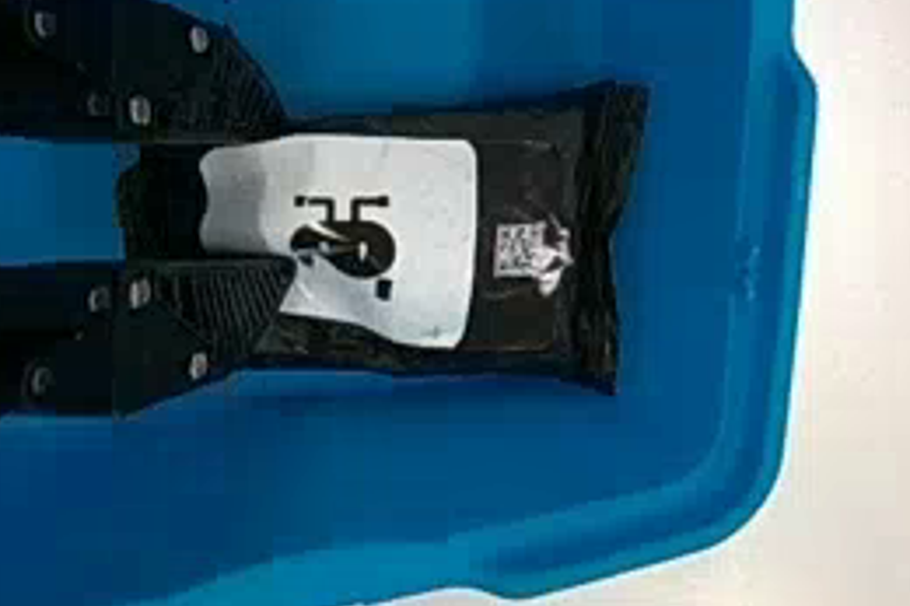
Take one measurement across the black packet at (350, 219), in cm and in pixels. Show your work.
True size: about 12.6 cm
Edges: (119, 203), (611, 237)
Size in pixels = sqrt((611 - 119)^2 + (237 - 203)^2) = 493 px
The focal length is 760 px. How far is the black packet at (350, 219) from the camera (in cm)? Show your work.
Distance = focal length * true size / size in pixels = 760 * 12.6 / 493 = 19.4 cm
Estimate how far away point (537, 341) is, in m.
0.210
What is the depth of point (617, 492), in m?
0.188
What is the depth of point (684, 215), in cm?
20.2
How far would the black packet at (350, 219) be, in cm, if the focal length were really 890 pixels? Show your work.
Distance = focal length * true size / size in pixels = 890 * 12.6 / 493 = 22.7 cm
